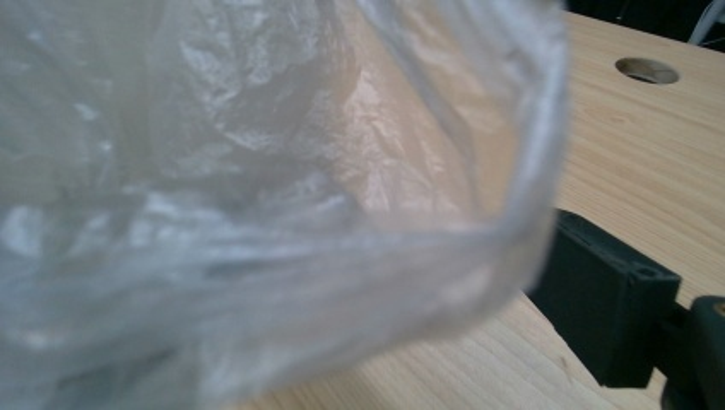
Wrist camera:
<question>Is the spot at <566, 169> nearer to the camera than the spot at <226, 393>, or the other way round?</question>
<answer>the spot at <226, 393></answer>
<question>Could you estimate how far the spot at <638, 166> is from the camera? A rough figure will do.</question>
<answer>24 cm</answer>
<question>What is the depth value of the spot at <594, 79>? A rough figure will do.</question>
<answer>31 cm</answer>
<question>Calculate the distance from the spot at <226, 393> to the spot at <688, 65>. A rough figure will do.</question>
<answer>44 cm</answer>
